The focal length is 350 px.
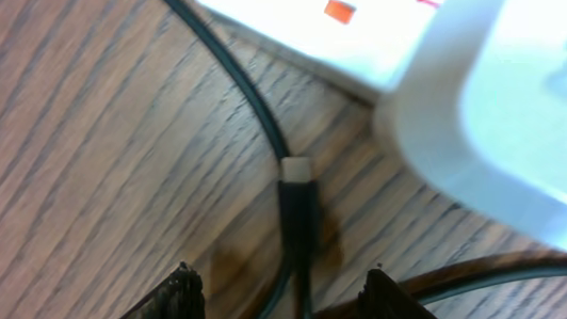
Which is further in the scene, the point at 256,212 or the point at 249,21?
the point at 256,212

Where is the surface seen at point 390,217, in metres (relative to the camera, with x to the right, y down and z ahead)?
(0.035, 0.019, 0.112)

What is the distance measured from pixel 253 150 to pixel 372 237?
4.8 centimetres

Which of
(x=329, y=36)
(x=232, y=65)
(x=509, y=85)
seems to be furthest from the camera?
(x=232, y=65)

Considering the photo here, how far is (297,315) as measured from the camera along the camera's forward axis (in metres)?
0.12

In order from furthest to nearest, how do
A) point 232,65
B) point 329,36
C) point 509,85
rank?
point 232,65, point 329,36, point 509,85

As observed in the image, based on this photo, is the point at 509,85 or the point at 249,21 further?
the point at 249,21

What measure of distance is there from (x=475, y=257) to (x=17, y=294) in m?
0.16

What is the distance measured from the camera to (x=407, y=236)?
0.369ft

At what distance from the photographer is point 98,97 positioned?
0.12m

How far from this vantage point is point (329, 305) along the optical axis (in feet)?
0.38

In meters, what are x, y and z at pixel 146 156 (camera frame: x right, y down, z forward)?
(-0.046, -0.001, 0.117)

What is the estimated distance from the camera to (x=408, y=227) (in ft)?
0.37

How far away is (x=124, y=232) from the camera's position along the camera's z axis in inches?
4.68

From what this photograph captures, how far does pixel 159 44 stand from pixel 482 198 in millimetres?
104

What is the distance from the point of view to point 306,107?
0.11 m

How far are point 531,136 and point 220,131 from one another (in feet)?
0.28

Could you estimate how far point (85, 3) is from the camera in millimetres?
115

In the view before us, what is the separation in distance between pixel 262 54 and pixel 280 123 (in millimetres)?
23

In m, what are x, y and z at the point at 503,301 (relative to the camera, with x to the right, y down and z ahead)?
(0.072, 0.046, 0.112)

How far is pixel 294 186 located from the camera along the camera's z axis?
10.3cm

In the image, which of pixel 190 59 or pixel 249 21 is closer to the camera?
pixel 249 21

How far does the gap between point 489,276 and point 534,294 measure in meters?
0.02
